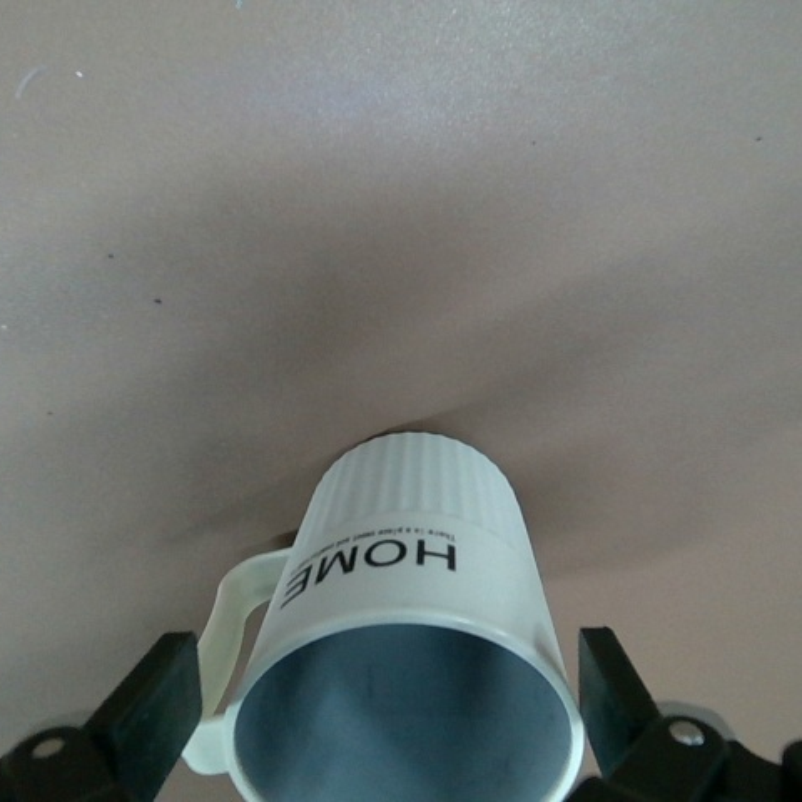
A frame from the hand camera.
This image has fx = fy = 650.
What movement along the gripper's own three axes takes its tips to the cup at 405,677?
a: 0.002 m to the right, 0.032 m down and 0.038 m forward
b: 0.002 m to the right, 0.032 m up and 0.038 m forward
a

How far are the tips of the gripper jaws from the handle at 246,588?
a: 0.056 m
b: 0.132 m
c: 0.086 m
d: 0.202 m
c

